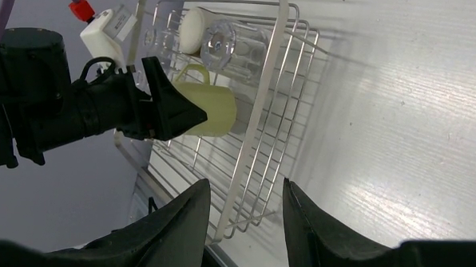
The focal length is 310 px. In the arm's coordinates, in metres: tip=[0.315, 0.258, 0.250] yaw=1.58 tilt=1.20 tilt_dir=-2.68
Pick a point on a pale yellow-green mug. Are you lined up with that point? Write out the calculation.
Pale yellow-green mug: at (215, 100)
Spot straight below the gripper: (432, 185)
Offset right in the picture ≈ -0.262 m
Offset up in the picture ≈ 0.124 m
Picture right, in the arm's axes = (cos(yaw), sin(yaw)) = (cos(1.58), sin(1.58)) = (-0.009, 1.000)
Picture up, in the arm's axes = (-sin(yaw), cos(yaw)) = (-1.000, -0.009)
Move = offset right × picture right + offset up × picture up = -0.262 × (-0.009, 1.000) + 0.124 × (-1.000, -0.009) = (-0.122, -0.263) m
New position = tip + move = (0.315, 0.258) + (-0.122, -0.263) = (0.193, -0.005) m
Length of the move = √((-0.122)² + (-0.263)²) = 0.290 m
Lined up (within 0.02 m)? 0.290 ≥ 0.02, so no
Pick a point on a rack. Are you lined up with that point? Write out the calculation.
Rack: at (243, 162)
Spot straight below the gripper: (432, 185)
Offset right in the picture ≈ -0.161 m
Offset up in the picture ≈ 0.026 m
Picture right, in the arm's axes = (cos(yaw), sin(yaw)) = (cos(1.58), sin(1.58)) = (-0.009, 1.000)
Picture up, in the arm's axes = (-sin(yaw), cos(yaw)) = (-1.000, -0.009)
Move = offset right × picture right + offset up × picture up = -0.161 × (-0.009, 1.000) + 0.026 × (-1.000, -0.009) = (-0.025, -0.161) m
New position = tip + move = (0.315, 0.258) + (-0.025, -0.161) = (0.290, 0.097) m
Length of the move = √((-0.025)² + (-0.161)²) = 0.163 m
Lined up (within 0.02 m)? 0.163 ≥ 0.02, so no
